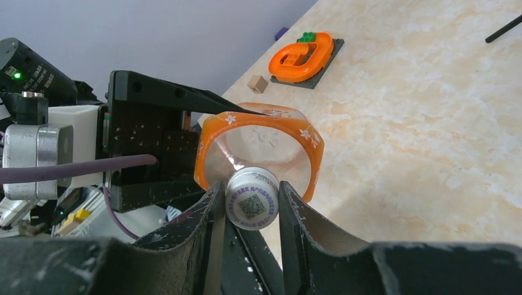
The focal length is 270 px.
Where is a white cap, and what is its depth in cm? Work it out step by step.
Position in the image: (252, 198)
Endpoints: (252, 167), (252, 230)
Size in pixels = 230 - 167 = 63 px
Real size: about 3.4 cm
Distance from the camera = focal length * real size / size in pixels = 270 * 3.4 / 63 = 14.6 cm
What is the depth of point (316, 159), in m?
0.194
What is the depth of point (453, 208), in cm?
30.6
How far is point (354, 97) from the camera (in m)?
0.468
